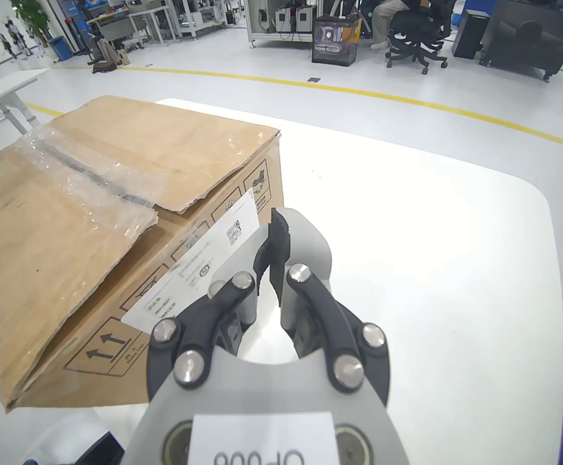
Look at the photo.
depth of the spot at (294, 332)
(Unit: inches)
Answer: 3.6in
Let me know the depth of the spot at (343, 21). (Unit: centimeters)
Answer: 214.5cm
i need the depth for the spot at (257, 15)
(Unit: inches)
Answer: 111.6in
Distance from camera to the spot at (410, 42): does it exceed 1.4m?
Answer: yes
